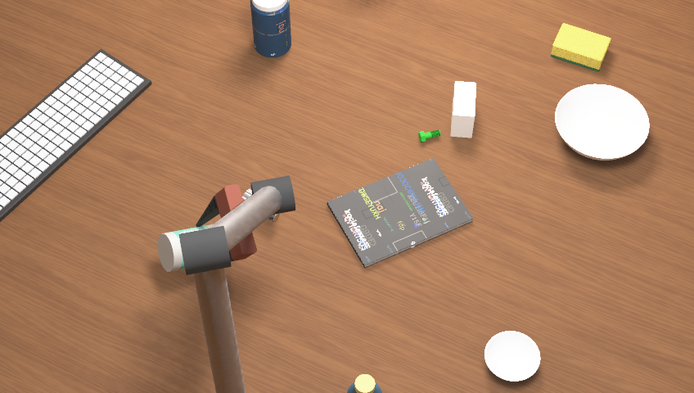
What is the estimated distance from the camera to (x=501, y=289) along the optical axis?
2059 mm

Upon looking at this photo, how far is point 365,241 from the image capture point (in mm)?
2099

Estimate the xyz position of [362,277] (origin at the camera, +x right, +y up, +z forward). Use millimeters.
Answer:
(27, -136, 2072)

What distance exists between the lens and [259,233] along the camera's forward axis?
83.46 inches

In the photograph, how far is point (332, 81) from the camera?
2.311 m

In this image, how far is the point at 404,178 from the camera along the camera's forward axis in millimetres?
2173

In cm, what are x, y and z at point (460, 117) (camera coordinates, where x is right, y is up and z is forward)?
(20.3, 14.1, 218.9)

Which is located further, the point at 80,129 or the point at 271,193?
the point at 80,129

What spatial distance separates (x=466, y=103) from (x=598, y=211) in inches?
11.88

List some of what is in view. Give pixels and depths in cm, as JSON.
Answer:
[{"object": "bolt", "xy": [428, 135], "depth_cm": 222.2}]

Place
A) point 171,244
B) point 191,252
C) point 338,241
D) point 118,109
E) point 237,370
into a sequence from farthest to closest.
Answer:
point 118,109 → point 338,241 → point 171,244 → point 237,370 → point 191,252

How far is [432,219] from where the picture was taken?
6.968 feet

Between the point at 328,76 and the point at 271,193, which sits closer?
the point at 271,193

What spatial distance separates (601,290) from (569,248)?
9.4cm

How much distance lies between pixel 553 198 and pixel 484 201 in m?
0.122

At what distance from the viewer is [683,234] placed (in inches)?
83.51

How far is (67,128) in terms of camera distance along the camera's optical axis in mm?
2226

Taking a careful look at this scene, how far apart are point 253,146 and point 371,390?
1.963ft
